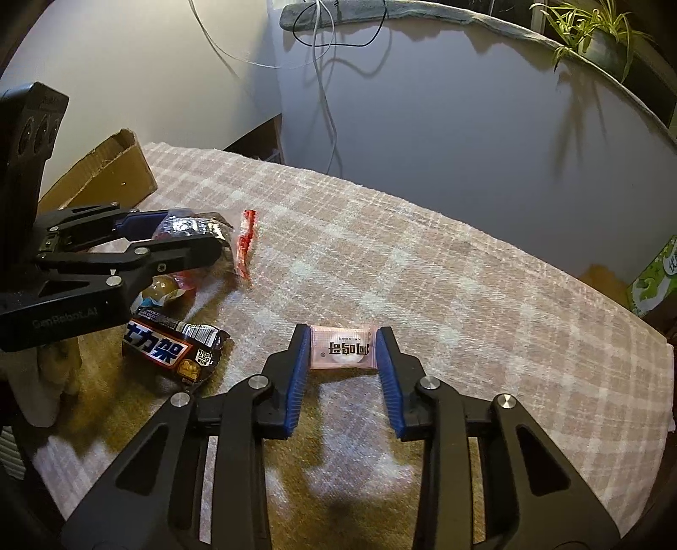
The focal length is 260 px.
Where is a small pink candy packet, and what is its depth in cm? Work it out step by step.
Pixel: (343, 347)
Opposite edges: (341, 327), (342, 368)
Span in the image = sqrt((342 - 341)^2 + (368 - 327)^2) = 41 px
True span ≈ 2.1 cm
Depth = focal length * true span / span in the image = 260 * 2.1 / 41 = 13.3 cm
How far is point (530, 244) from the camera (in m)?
0.547
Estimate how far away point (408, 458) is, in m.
0.097
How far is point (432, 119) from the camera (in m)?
0.470
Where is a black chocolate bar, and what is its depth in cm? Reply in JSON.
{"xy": [176, 349], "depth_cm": 11.3}
